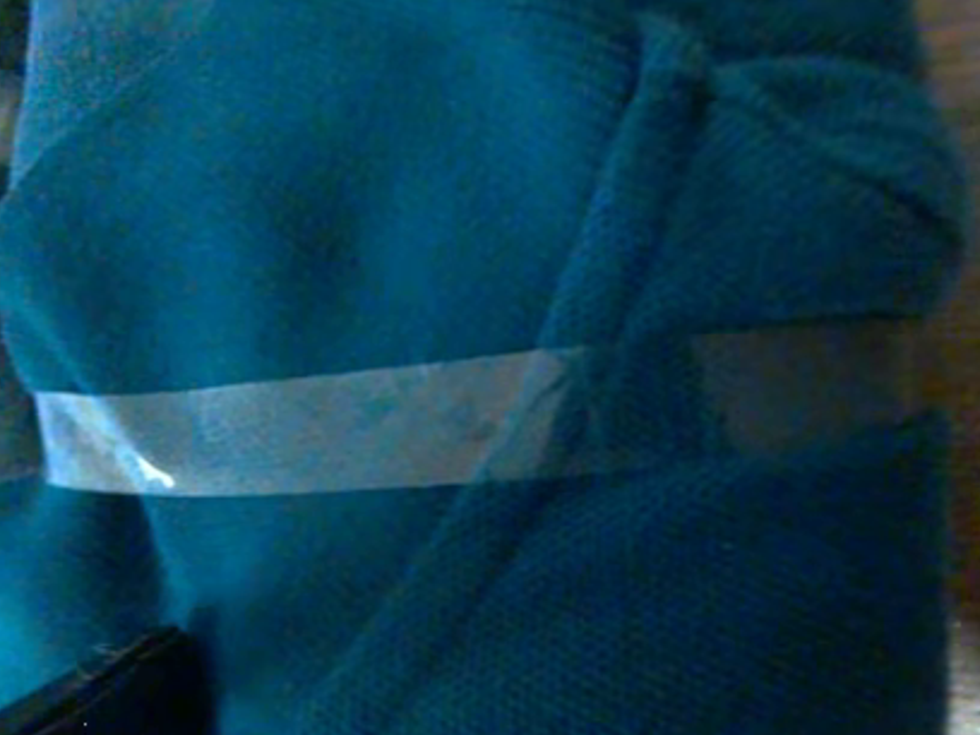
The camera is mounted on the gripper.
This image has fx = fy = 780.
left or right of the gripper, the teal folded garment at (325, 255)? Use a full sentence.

Compared with the jaws, the teal folded garment is off to the left.

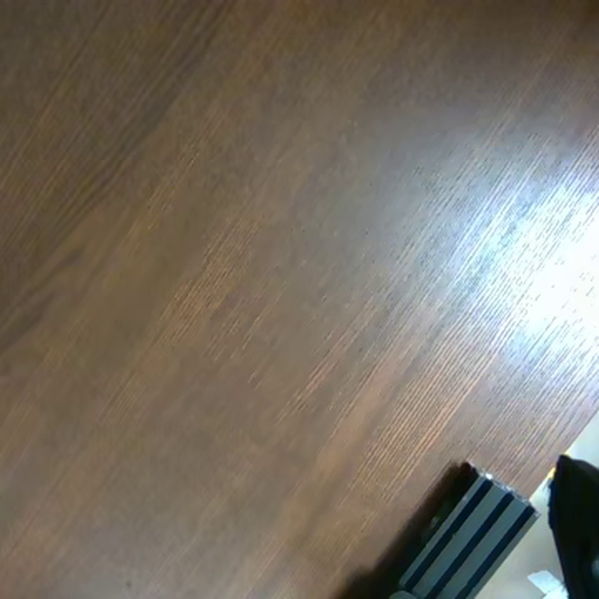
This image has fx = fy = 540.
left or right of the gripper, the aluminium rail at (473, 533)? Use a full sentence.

Compared with the jaws, the aluminium rail at (473, 533) is off to the right.

